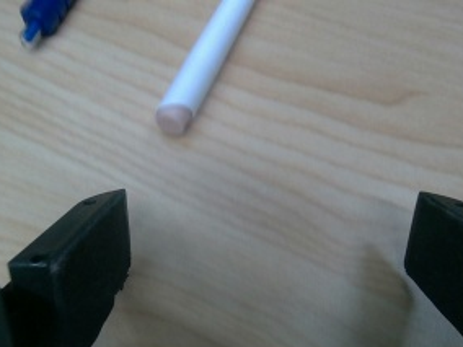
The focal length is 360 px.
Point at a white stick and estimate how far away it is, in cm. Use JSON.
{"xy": [207, 62], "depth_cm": 13.0}
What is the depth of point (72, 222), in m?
0.073
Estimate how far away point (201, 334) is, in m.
0.097
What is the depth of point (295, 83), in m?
0.140
